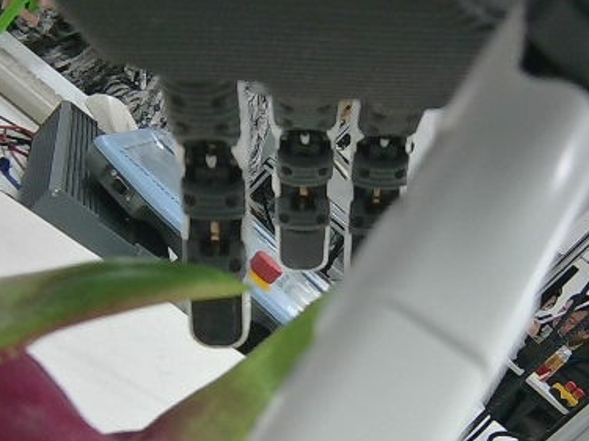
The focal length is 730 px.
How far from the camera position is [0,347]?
0.113 metres

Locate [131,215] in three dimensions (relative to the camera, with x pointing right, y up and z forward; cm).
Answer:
(-13.2, 0.3, 59.4)

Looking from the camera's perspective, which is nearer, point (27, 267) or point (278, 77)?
point (278, 77)

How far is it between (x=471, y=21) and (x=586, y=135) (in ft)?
0.072

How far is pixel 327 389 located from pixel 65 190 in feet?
1.708

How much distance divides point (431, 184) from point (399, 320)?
15 mm

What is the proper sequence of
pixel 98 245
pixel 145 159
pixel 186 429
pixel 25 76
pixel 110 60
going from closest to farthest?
pixel 110 60, pixel 186 429, pixel 98 245, pixel 145 159, pixel 25 76

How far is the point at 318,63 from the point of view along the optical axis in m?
0.092

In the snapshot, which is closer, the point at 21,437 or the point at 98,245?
the point at 21,437

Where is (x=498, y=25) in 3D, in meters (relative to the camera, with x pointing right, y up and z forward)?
(0.022, 0.021, 0.081)

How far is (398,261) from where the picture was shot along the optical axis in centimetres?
7.1

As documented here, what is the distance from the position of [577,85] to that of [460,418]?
0.112ft

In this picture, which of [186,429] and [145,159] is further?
[145,159]

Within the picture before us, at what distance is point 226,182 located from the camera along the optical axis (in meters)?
0.149

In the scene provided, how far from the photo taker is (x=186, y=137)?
0.136 metres

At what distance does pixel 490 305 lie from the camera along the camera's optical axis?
0.068 metres

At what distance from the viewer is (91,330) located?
0.378m

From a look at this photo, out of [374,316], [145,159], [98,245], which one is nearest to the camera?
[374,316]

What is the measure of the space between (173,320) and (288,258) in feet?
0.955

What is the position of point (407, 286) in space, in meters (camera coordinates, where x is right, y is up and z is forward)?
(0.011, -0.006, 0.069)

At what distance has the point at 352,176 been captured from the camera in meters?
0.176

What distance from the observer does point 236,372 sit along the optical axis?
0.560ft
